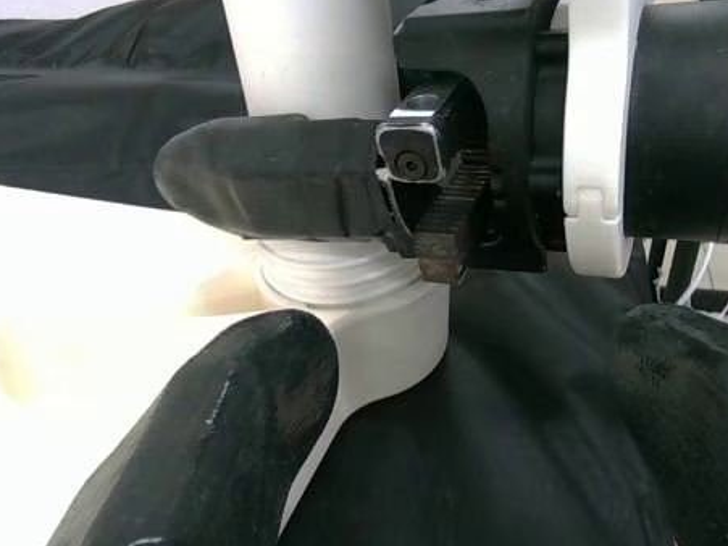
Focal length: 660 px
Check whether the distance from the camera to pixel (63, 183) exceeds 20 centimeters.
Yes
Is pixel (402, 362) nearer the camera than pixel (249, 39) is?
No
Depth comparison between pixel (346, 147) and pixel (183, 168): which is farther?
pixel (183, 168)
